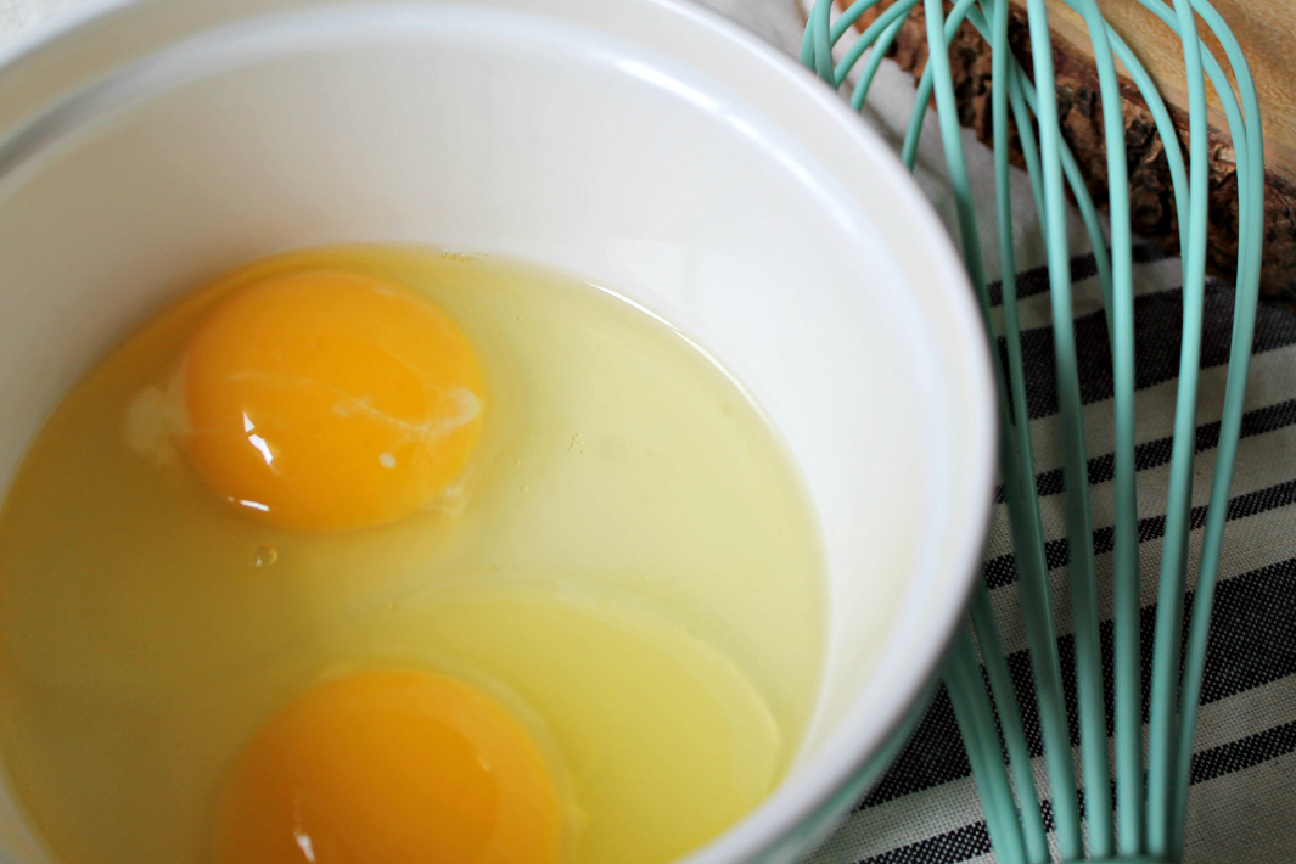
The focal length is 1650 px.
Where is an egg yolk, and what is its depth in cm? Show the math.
Location: (387, 815)
Endpoints: (217, 841), (553, 790)
Apparent span = sqrt((553 - 217)^2 + (841 - 790)^2) = 340 px
Real span ≈ 4.0 cm
Depth = focal length * real span / apparent span = 1650 * 4.0 / 340 = 19.4 cm
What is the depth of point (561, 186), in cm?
22.4
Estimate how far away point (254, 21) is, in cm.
20.5
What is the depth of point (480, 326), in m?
0.235
